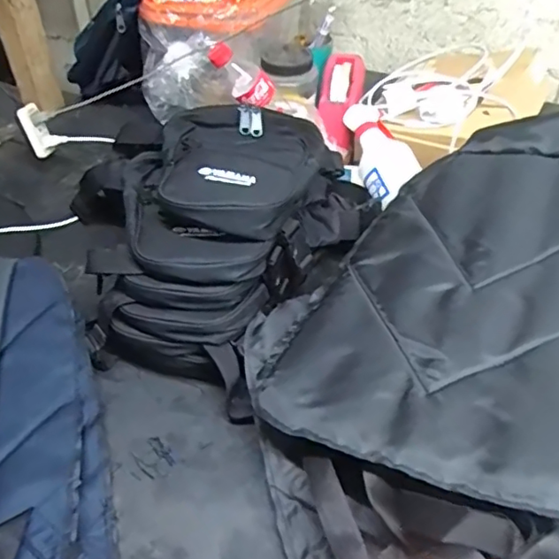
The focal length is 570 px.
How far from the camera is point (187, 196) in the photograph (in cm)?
57.5

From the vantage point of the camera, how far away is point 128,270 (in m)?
0.57

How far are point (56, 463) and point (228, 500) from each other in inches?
6.40

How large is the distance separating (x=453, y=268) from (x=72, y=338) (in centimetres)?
41.2

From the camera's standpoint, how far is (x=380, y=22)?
120.4 centimetres

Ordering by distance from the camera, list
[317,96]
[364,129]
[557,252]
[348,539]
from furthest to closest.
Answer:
[317,96] → [364,129] → [557,252] → [348,539]

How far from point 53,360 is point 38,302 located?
0.279 feet

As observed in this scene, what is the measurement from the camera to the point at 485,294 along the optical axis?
55.3 centimetres

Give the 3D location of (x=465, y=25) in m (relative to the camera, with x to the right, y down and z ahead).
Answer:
(0.353, -0.484, 1.120)

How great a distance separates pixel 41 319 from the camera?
2.047 feet

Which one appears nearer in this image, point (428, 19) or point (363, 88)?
point (363, 88)

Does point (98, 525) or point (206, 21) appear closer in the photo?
point (98, 525)

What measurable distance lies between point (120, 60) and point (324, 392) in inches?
31.26

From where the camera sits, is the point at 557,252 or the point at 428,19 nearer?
the point at 557,252

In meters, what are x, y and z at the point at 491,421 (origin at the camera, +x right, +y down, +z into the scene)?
(0.161, 0.109, 0.441)

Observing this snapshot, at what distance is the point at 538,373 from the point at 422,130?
508 millimetres

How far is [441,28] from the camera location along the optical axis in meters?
1.15

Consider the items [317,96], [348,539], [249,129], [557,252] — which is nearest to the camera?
[348,539]

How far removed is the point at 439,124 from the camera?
34.58 inches

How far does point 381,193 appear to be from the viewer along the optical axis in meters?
0.80

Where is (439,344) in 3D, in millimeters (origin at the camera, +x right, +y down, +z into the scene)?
(143, 59, 518)

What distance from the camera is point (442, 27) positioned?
1.15m

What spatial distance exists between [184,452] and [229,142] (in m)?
0.38
